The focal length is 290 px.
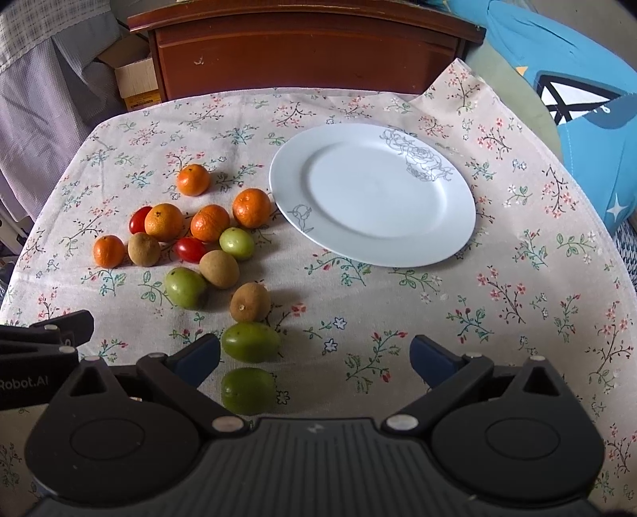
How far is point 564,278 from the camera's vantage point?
0.709 ft

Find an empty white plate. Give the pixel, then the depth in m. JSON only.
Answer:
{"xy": [374, 195], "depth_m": 0.273}

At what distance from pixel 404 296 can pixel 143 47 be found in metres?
0.82

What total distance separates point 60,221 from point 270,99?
31.3cm

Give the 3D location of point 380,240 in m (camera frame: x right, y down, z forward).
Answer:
(0.054, -0.022, 0.236)

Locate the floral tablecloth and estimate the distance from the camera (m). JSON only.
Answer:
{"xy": [478, 318], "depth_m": 0.209}

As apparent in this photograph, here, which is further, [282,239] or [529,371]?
[282,239]

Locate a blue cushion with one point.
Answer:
[577,100]

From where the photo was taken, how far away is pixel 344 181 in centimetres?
28.1

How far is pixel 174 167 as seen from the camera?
291 millimetres

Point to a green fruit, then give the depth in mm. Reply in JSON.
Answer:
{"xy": [248, 392], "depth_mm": 153}

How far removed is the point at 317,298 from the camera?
21.4 centimetres

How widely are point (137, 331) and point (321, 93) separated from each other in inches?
15.18

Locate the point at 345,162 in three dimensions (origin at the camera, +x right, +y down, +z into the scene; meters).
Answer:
(0.033, -0.111, 0.297)

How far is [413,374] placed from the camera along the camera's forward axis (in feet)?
0.60

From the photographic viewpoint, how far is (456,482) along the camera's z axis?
0.04 metres

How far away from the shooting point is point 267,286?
21.9 centimetres

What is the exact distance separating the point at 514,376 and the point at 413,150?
29.8cm

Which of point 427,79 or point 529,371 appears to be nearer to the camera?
point 529,371

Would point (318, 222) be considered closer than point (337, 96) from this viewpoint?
Yes

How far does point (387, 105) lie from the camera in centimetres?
37.4
